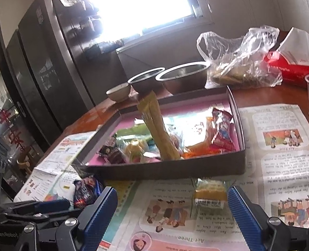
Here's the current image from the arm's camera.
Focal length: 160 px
Question: Estimate depth: the small yellow wrapped cake at pixel x=209, y=192. A rough figure will do. Reply in plain English.
Answer: Around 150 mm.

Question: Could you estimate how far point x=294, y=94 is from the camera? A rough figure will do. Reply in plain English.
Answer: The depth is 285 mm.

Question: Guess how far point x=308, y=155 is from the lens. A rough figure will do. Reply in plain English.
Answer: I'd say 147 mm.

Question: is the red tissue box at pixel x=290, y=69 more distant from the lens than the blue packet at pixel x=87, y=189
Reply YES or NO.
Answer: YES.

Question: Compute the depth of the tray at pixel x=165, y=171 in camera coordinates. A rough figure will do. Reply in plain English.
Answer: The depth is 210 mm.

Question: Q: distance between the tray at pixel x=165, y=171 and the red tissue box at pixel x=290, y=69? A rough figure will do. Reply in plain English.
Answer: 413 mm

